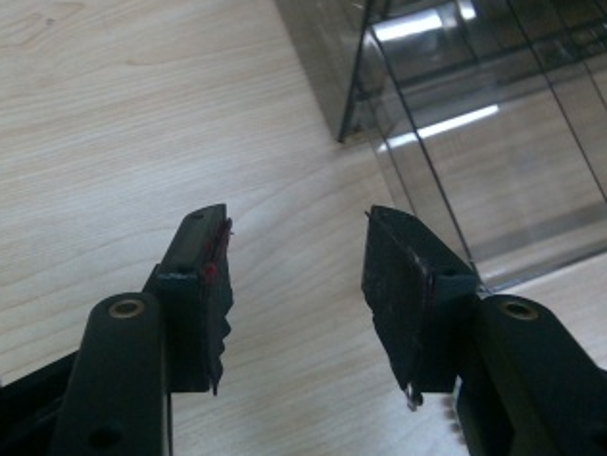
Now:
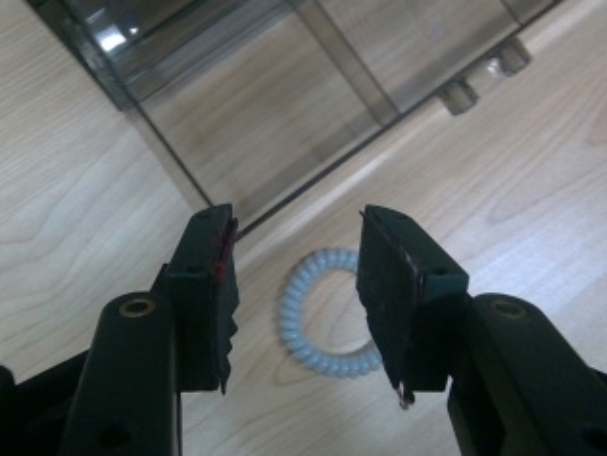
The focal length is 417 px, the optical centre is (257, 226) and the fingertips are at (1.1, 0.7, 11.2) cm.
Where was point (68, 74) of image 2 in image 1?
[292, 95]
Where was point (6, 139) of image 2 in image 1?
[221, 136]
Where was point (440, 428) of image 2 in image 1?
out of view
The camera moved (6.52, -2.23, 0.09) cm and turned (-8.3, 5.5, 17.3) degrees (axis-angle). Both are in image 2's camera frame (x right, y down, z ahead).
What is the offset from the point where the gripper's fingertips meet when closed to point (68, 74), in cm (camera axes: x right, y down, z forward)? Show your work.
Match in image 1: (292, 95)
Lens distortion: small
Without the rotation = (292, 95) rotated by (8.3, -5.5, -17.3) degrees = (201, 27)
Parallax in x = 201 - 68 = 133 px
Pixels from centre = 201 - 257 = -56 px
Depth = (focal length * move right - pixels from centre * move ahead) / parallax = (417 * 6.52 - (-56) * 0.09) / 133 = (2718.84 - (-5.04)) / 133 = 2723.88 / 133 = 20.5 cm
Right of the camera = (x - centre x) * depth / focal length = (68 - 257) * 20.5 / 417 = -9.3 cm
Down from the camera = (y - centre y) * depth / focal length = (74 - 226) * 20.5 / 417 = -7.5 cm
From the fingertips = (right, down, depth) - fingertips = (-9.3, -7.5, 20.5) - (1.1, 0.7, 11.2) = (-10.4, -8.2, 9.3) cm
If I closed now, would that point be between the fingertips? no
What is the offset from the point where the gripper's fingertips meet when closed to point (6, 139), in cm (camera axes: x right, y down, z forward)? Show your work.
Match in image 1: (221, 136)
Lens distortion: small
Without the rotation = (221, 136) rotated by (8.3, -5.5, -17.3) degrees = (142, 91)
Parallax in x = 142 - 6 = 136 px
Pixels from centre = 142 - 257 = -115 px
Depth = (focal length * move right - pixels from centre * move ahead) / parallax = (417 * 6.52 - (-115) * 0.09) / 136 = (2718.84 - (-10.35)) / 136 = 2729.19 / 136 = 20.1 cm
Right of the camera = (x - centre x) * depth / focal length = (6 - 257) * 20.1 / 417 = -12.1 cm
Down from the camera = (y - centre y) * depth / focal length = (139 - 226) * 20.1 / 417 = -4.2 cm
From the fingertips = (right, down, depth) - fingertips = (-12.1, -4.2, 20.1) - (1.1, 0.7, 11.2) = (-13.2, -4.9, 8.9) cm
If I closed now, would that point be between the fingertips? no
